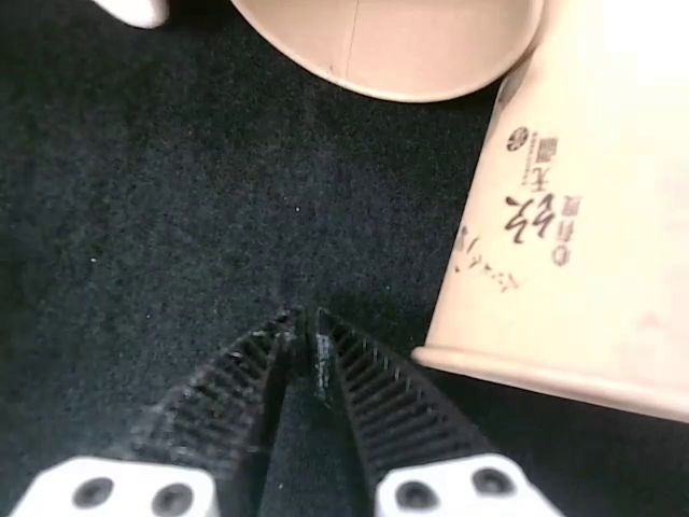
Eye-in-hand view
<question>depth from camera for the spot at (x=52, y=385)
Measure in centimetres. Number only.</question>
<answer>15.8</answer>
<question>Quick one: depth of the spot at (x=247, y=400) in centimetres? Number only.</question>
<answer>10.0</answer>
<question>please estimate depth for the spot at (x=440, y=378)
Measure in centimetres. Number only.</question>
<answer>15.5</answer>
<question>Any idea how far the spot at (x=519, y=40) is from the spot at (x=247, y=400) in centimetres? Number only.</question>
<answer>12.3</answer>
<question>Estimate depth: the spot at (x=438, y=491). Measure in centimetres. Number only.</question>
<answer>7.5</answer>
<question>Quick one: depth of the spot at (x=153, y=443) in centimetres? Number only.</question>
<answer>8.7</answer>
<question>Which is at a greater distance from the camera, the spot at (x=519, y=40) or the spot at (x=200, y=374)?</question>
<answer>spot at (x=519, y=40)</answer>
